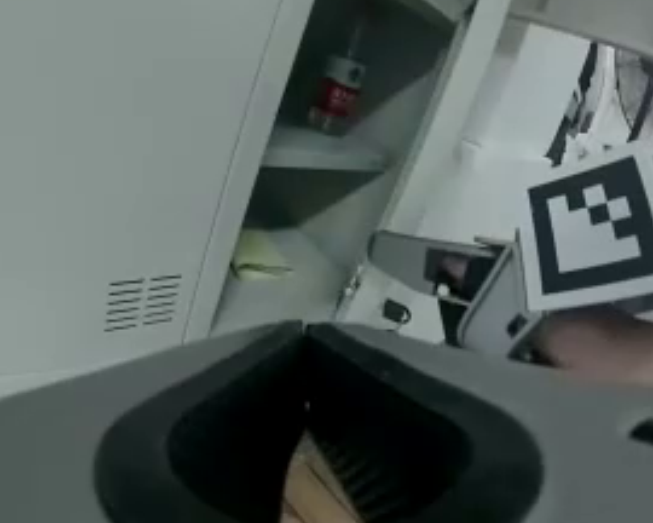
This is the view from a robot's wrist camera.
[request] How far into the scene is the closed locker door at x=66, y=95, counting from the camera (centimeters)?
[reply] Around 17.5 cm
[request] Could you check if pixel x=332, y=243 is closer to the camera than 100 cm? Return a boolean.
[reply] True
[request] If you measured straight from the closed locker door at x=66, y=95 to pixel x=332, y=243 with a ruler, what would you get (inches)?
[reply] Around 20.9 in
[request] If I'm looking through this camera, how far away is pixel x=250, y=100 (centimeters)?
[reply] Around 26.5 cm
